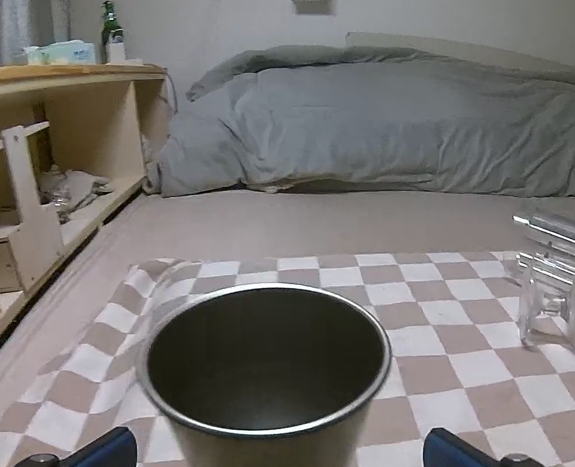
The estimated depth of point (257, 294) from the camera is 176 millimetres.
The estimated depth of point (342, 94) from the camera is 1057 millimetres.
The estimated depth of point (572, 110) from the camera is 1116 millimetres.
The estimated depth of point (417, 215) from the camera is 849 millimetres.
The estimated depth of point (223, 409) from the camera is 171 millimetres.
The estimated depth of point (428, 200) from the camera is 946 millimetres.
